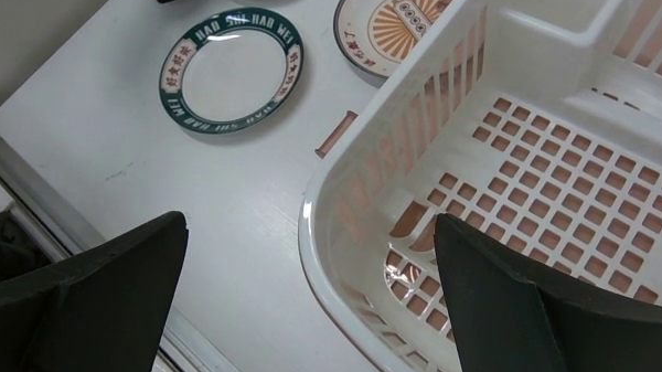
Estimate depth: the dish rack at (520, 123). Give it in cm. Tell me briefly.
Answer:
It's 45.9 cm away.
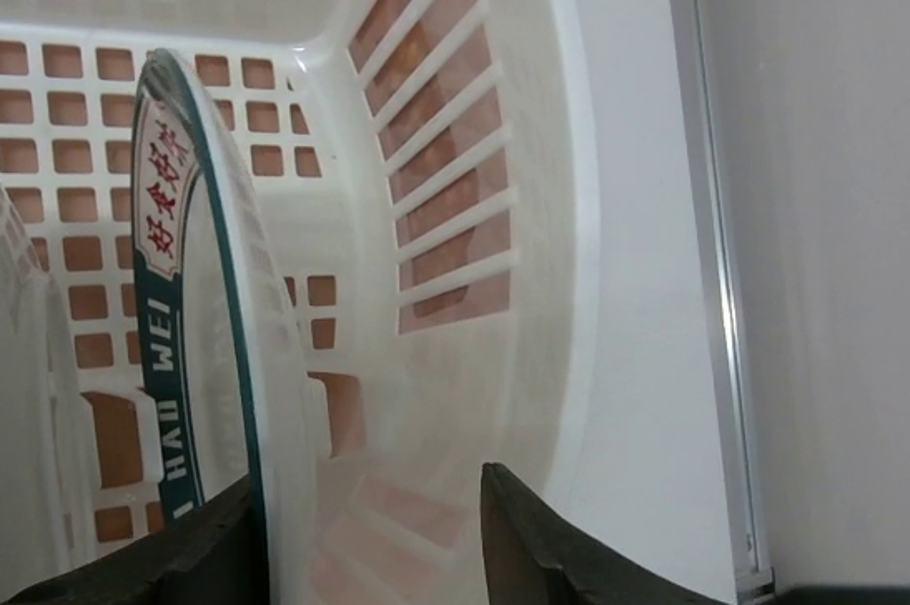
Estimate depth: the dish rack at (418, 140). Give it in cm. Tell me briefly.
Answer:
It's 28.5 cm away.
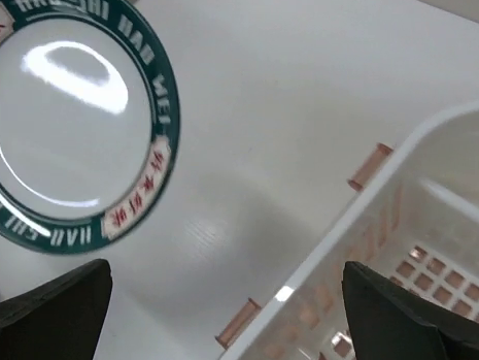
Estimate depth: the dish rack at (456, 217). Give it in cm. Tell me briefly.
Answer:
It's 36.2 cm away.
